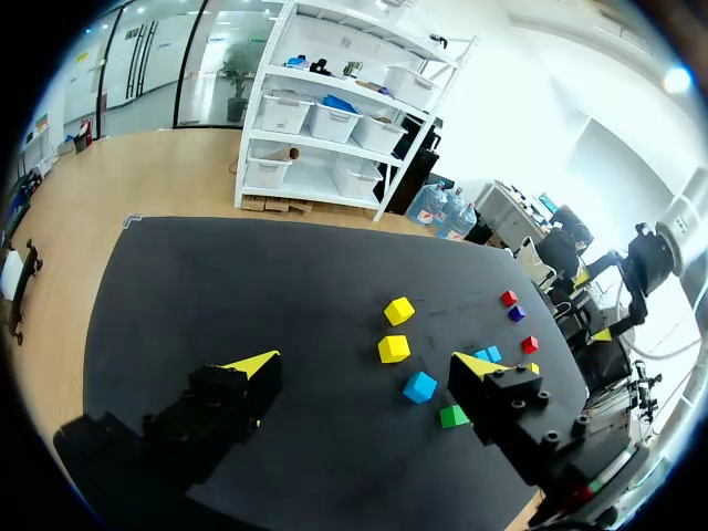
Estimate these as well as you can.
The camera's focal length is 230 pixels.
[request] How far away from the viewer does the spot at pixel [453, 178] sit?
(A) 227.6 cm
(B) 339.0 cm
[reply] A
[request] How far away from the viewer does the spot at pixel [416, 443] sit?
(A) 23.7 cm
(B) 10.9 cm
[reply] A
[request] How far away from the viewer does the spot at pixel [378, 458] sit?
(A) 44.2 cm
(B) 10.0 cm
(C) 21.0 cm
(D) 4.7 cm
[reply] C
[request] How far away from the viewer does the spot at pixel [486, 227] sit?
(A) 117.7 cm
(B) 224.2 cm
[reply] B
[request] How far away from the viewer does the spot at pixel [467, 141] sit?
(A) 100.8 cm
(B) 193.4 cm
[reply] B
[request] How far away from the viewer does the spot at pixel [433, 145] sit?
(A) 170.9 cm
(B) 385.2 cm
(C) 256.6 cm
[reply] A
